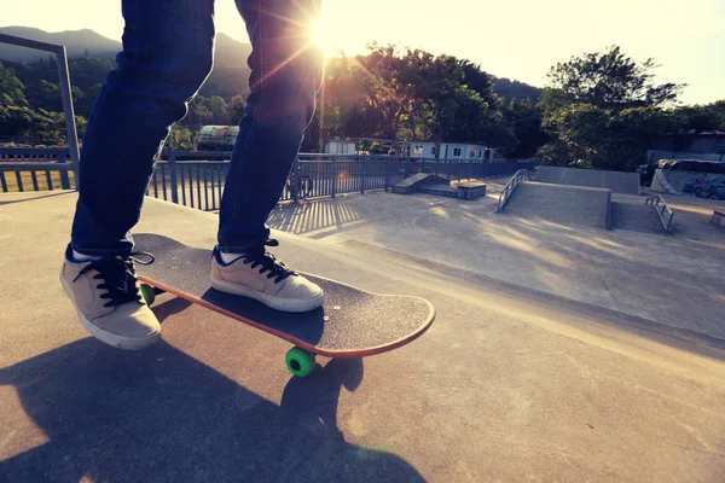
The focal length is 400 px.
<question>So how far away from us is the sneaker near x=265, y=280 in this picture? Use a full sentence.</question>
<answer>The sneaker near x=265, y=280 appears at a camera distance of 100.1cm.</answer>
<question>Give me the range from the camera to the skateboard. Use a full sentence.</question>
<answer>The depth of the skateboard is 91.1cm.</answer>
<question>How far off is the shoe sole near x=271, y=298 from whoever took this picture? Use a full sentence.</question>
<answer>The shoe sole near x=271, y=298 appears at a camera distance of 98.7cm.</answer>
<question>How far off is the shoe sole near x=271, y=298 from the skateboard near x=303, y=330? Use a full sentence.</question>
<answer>Taking depth into account, the skateboard near x=303, y=330 and the shoe sole near x=271, y=298 are 13.3cm apart.</answer>
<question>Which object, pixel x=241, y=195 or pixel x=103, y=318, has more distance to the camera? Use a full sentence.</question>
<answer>Between pixel x=241, y=195 and pixel x=103, y=318, the object deeper in the scene is pixel x=241, y=195.</answer>
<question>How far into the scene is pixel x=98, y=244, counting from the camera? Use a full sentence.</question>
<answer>Measured from the camera, pixel x=98, y=244 is 89.4cm away.</answer>
